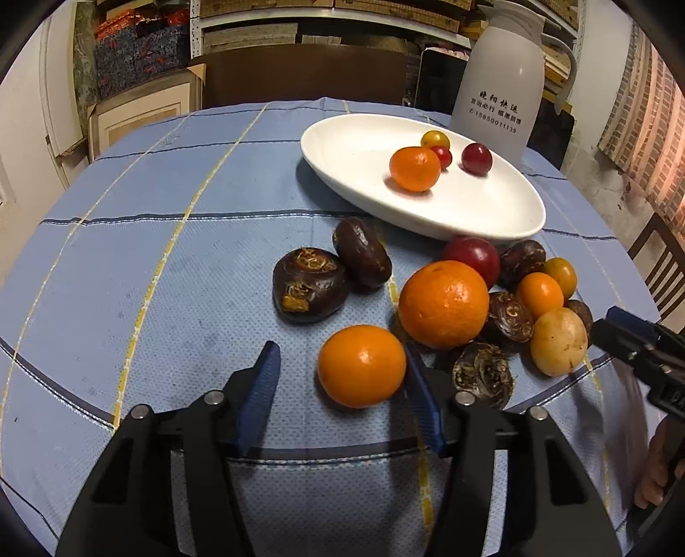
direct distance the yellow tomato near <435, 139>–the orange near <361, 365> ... 283 mm
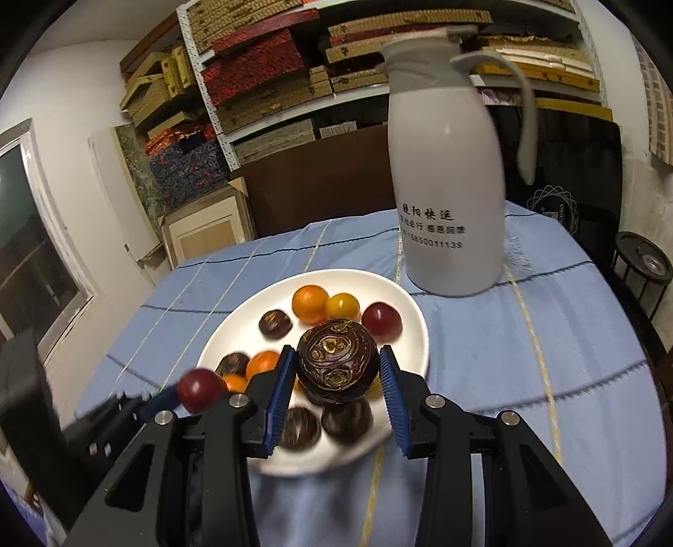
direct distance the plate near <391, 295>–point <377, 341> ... 58 mm
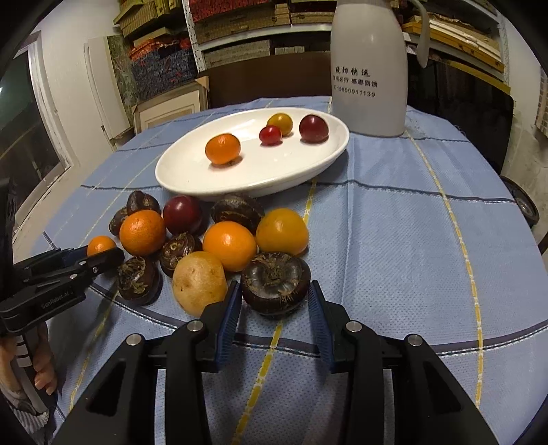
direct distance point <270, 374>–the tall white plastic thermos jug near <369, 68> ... 369 mm
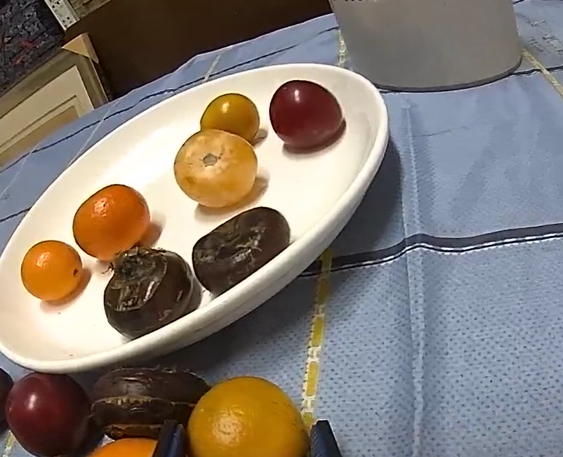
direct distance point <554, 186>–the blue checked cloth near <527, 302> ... 72 mm
